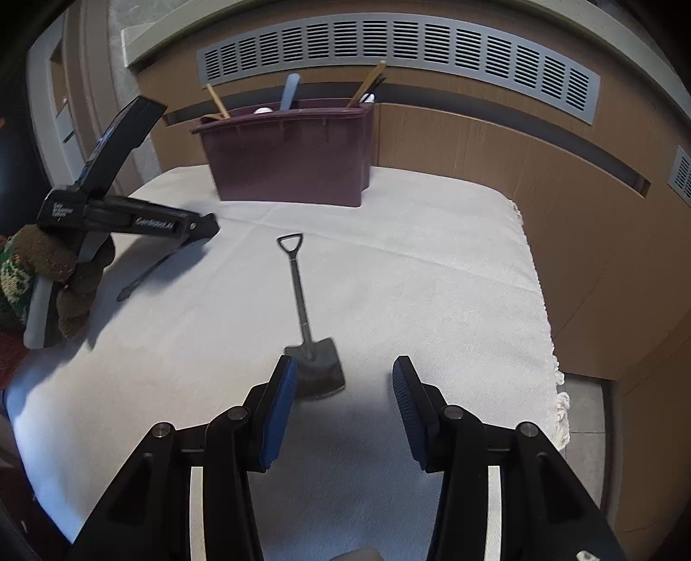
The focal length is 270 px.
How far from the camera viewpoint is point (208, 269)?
0.21 m

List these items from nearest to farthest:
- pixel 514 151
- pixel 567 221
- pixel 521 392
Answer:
pixel 521 392 < pixel 514 151 < pixel 567 221

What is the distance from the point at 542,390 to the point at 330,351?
142 mm

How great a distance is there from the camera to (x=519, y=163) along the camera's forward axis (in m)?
0.27

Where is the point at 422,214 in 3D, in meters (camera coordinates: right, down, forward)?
(0.079, -0.079, 0.254)

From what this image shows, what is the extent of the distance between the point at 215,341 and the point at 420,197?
251mm

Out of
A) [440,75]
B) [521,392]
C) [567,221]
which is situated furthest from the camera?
[567,221]

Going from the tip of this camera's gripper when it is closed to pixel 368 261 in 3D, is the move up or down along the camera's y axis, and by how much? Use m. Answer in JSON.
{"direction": "up", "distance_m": 0.061}

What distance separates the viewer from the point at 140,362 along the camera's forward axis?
148 mm

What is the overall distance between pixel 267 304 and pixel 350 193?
14.1cm

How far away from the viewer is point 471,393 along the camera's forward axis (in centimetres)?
13.4

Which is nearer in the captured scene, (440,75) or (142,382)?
(142,382)

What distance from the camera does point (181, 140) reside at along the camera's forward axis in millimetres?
395

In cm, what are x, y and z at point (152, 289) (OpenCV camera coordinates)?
(-17.5, -0.3, 19.6)

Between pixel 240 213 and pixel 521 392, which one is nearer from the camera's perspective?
pixel 521 392

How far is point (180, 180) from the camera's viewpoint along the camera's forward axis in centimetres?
36.1

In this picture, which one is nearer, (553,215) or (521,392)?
(521,392)

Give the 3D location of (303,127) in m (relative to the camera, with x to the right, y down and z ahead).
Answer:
(-0.036, -0.148, 0.204)

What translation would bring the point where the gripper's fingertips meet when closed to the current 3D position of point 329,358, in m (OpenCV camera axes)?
(-0.010, 0.003, 0.025)

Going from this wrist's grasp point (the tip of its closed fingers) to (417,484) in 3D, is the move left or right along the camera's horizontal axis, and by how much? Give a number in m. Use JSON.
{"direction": "right", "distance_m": 0.035}

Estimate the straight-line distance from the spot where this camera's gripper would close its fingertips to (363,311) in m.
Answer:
0.05

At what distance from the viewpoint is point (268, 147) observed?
0.23m

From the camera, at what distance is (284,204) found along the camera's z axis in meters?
0.28

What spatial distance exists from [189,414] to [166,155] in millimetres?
570

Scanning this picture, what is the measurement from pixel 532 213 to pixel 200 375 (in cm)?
43.4

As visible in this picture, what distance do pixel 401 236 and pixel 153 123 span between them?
0.738 ft

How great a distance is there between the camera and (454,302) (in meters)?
0.18
